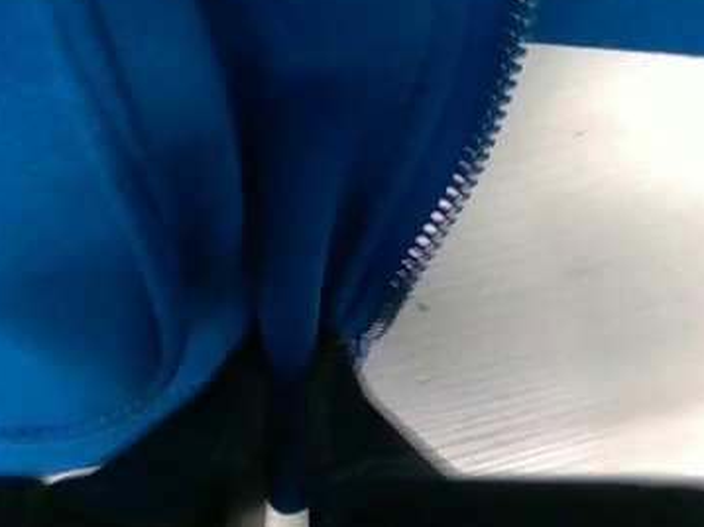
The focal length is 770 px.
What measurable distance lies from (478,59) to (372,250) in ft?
0.12

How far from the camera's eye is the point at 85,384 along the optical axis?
145 millimetres

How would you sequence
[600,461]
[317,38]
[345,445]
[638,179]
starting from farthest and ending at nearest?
[600,461]
[638,179]
[317,38]
[345,445]

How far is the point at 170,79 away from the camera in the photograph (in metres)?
0.11

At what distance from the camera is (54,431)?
150 millimetres

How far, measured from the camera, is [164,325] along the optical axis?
13.8 centimetres

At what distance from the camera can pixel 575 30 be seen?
0.380 ft

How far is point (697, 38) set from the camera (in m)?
0.12

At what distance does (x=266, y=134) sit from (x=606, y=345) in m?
0.08

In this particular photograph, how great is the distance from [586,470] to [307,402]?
96 millimetres

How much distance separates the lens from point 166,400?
148 mm

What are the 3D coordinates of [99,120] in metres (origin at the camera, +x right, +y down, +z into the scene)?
(-0.038, -0.022, 0.115)

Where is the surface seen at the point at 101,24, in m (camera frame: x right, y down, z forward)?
(-0.035, -0.033, 0.106)

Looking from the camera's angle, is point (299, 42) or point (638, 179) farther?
point (638, 179)

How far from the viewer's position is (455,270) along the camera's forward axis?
0.468 ft

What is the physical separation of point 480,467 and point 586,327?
0.04m

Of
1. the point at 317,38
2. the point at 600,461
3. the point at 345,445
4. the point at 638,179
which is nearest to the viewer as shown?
the point at 345,445

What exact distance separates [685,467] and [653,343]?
0.134ft

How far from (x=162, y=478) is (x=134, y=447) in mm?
12

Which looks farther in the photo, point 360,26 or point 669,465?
point 669,465

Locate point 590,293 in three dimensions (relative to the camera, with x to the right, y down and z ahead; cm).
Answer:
(4.5, 0.6, 14.8)

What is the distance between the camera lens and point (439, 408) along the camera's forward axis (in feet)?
0.53

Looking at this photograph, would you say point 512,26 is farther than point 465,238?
No
